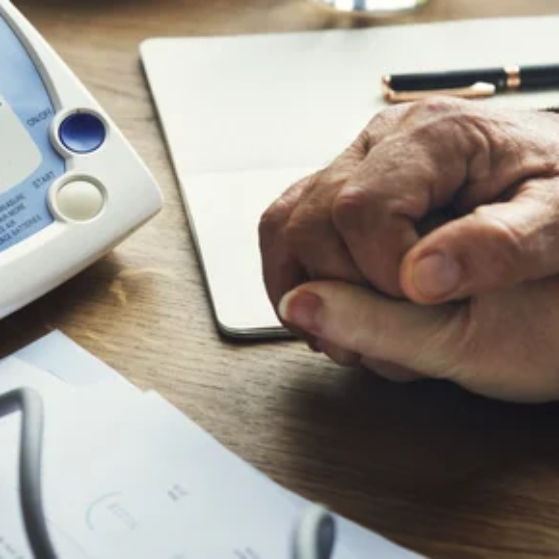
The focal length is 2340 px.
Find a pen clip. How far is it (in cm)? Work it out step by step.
Pixel: (446, 93)
Opposite edges: (384, 97), (496, 89)
Size in pixels = √((496 − 384)² + (97 − 89)²) = 112 px
Real size ≈ 4.4 cm
Distance = focal length × real size ÷ size in pixels = 2340 × 4.4 ÷ 112 = 91.9 cm
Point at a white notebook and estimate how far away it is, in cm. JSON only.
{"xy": [311, 118], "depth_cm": 91.4}
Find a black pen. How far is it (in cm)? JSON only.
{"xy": [502, 79], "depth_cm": 92.5}
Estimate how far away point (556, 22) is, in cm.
98.5
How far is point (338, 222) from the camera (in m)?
0.770
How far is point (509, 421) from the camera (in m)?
0.768
